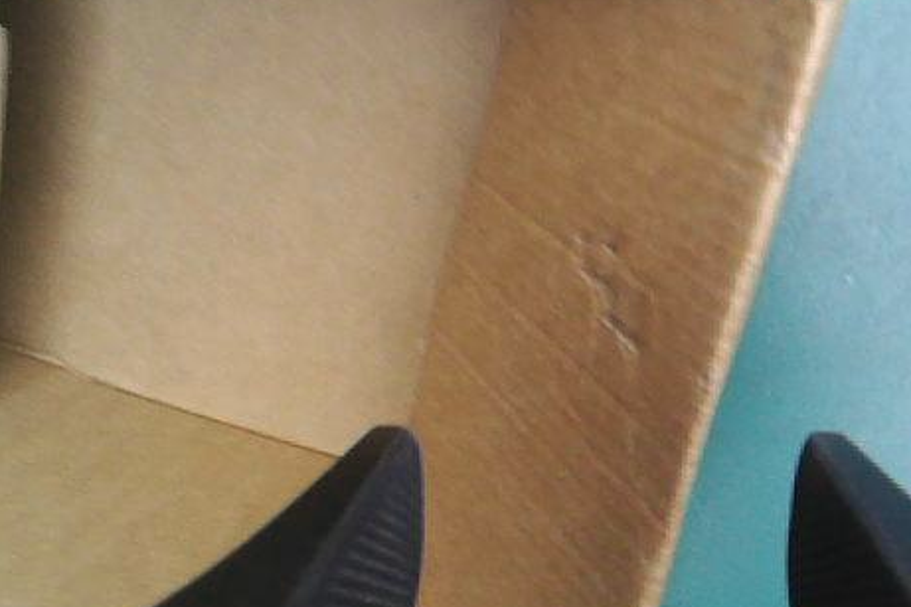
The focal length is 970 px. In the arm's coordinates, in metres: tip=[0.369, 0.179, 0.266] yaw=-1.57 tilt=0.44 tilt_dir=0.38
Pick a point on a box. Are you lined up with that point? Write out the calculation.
Box: pixel (402, 125)
Spot straight below the gripper: (694, 375)
Error right in the picture: about -0.090 m
Error up in the picture: about 0.075 m
Picture right, in the arm's axes = (cos(yaw), sin(yaw)) = (cos(-1.57), sin(-1.57)) = (0.001, -1.000)
Picture up, in the arm's axes = (-sin(yaw), cos(yaw)) = (1.000, 0.001)
Move = error right * picture right + error up * picture up = -0.090 * (0.001, -1.000) + 0.075 * (1.000, 0.001) = (0.075, 0.090) m
Goal = tip + move = (0.369, 0.179) + (0.075, 0.090) = (0.444, 0.269) m
Length of the move = sqrt(0.075^2 + 0.090^2) = 0.117 m
Lined up (within 0.02 m)? 0.117 >= 0.02, so no
